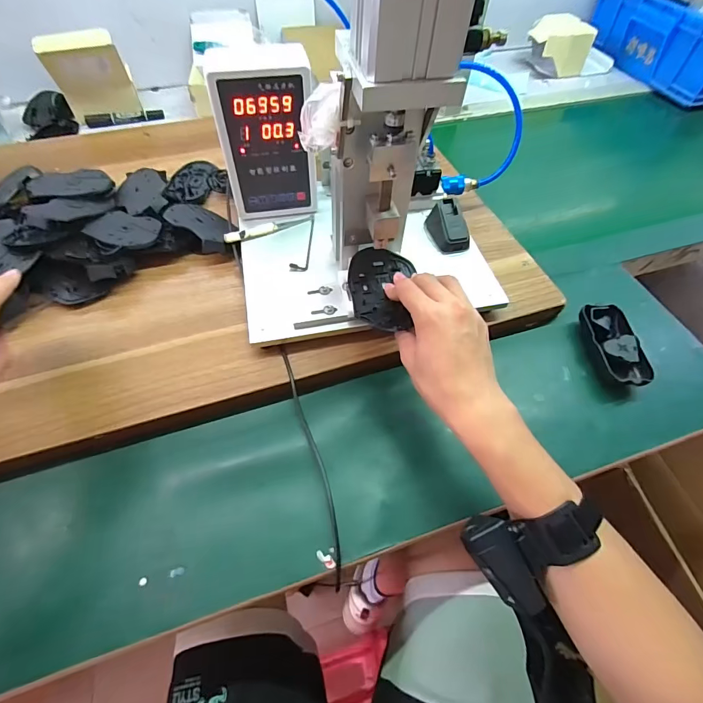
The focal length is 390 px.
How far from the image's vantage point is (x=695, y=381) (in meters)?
0.46

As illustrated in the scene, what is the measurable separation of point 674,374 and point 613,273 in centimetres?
17.1

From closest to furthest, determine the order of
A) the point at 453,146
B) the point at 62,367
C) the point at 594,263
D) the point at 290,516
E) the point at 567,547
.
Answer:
the point at 567,547
the point at 290,516
the point at 62,367
the point at 594,263
the point at 453,146

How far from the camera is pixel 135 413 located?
0.40 m

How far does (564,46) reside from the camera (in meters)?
0.86

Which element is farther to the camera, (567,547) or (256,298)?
(256,298)

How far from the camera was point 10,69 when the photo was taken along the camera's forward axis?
77.7cm

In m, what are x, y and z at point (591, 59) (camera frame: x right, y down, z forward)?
(0.563, -0.687, 0.911)

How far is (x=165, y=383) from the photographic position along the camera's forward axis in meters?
0.42

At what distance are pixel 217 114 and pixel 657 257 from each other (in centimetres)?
64.7

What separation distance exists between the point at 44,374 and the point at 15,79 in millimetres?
789

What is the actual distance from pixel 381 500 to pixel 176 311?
1.054ft

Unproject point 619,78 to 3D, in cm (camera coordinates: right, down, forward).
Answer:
(61.0, -62.2, 88.6)

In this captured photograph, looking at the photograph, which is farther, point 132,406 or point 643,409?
point 643,409

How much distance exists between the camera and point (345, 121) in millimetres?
302

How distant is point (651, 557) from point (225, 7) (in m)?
1.32

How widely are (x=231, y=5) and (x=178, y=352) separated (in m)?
0.76

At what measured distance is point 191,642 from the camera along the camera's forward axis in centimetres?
45.8

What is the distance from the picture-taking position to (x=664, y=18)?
0.82 m

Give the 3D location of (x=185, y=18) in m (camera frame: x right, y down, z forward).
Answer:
(-0.335, -0.671, 0.772)

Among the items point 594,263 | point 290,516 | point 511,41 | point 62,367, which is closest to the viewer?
point 290,516

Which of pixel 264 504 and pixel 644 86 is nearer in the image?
pixel 264 504

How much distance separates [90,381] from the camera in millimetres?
412
